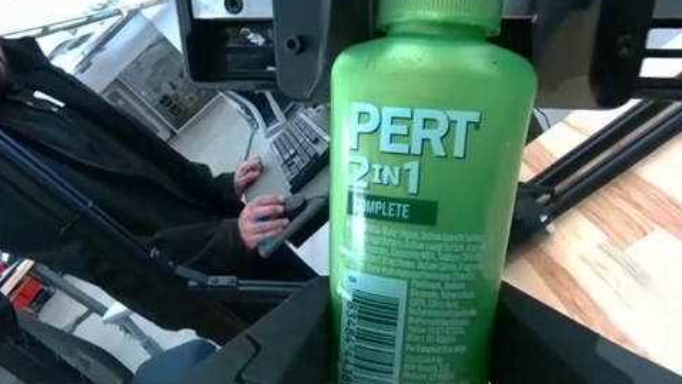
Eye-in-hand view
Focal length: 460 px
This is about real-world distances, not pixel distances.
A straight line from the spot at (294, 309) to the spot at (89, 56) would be 541.4 centimetres long.
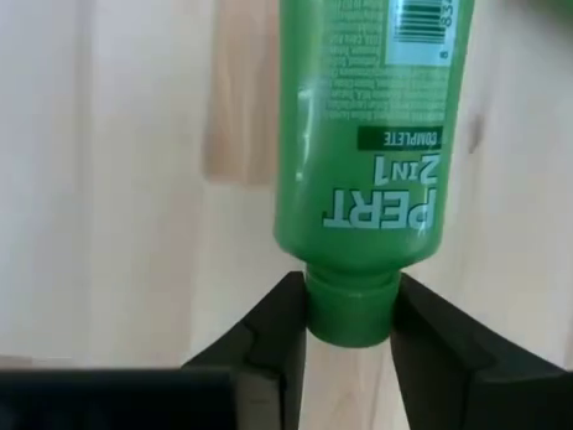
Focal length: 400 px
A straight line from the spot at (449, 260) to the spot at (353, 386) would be 6.5 centimetres long.
